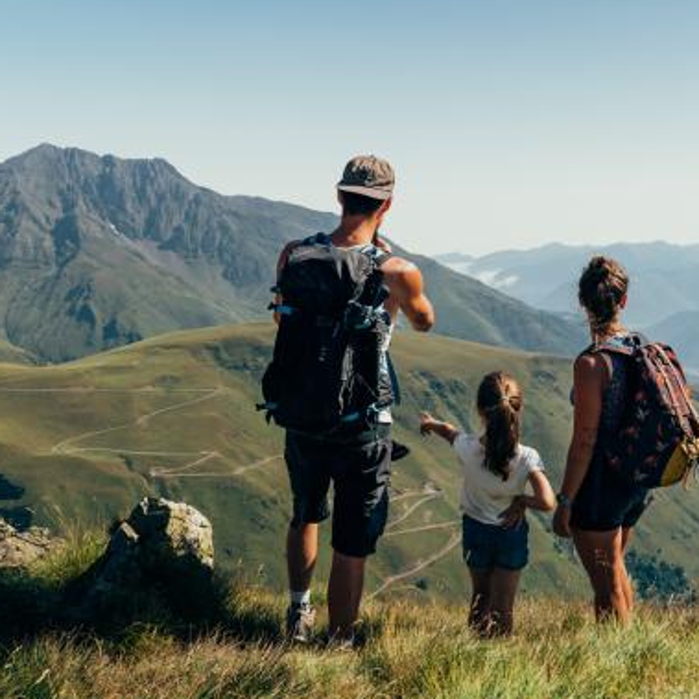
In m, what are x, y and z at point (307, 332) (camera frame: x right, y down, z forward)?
(-0.34, -0.12, 6.06)

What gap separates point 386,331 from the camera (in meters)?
6.34

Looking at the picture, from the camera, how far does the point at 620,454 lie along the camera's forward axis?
6.54 m

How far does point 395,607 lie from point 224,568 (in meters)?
2.10

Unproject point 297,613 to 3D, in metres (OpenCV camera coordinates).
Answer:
(-0.48, 2.46, 6.82)

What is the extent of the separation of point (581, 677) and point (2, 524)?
29.9 feet

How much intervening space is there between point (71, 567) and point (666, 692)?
5.72 meters

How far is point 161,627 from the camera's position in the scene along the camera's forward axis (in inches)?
243

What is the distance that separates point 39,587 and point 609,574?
209 inches

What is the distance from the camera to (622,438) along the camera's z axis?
21.5 ft

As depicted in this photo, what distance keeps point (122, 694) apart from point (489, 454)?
433 centimetres

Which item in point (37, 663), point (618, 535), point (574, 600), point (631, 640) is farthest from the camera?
point (574, 600)

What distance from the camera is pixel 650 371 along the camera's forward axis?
21.4ft

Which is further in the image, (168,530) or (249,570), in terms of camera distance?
(249,570)

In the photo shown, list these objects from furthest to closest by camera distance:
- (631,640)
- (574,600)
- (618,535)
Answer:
(574,600) → (618,535) → (631,640)

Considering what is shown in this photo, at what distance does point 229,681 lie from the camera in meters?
4.35

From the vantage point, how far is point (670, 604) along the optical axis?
9.27 m

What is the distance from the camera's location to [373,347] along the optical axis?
6.12 meters

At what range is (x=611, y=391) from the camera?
258 inches

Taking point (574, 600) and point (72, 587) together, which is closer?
point (72, 587)

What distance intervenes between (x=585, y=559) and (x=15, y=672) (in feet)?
16.7

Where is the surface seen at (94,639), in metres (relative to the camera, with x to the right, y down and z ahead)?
(-1.93, 2.21, 5.59)

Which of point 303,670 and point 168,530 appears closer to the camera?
point 303,670
